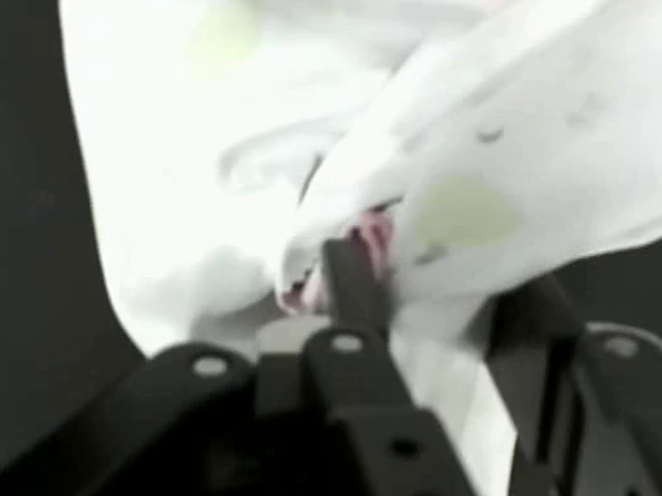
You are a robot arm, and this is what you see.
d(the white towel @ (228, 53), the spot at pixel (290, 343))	5 cm
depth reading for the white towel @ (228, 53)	16 cm
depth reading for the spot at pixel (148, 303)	17 cm
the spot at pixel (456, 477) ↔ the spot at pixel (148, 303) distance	9 cm
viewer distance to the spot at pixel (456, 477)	10 cm
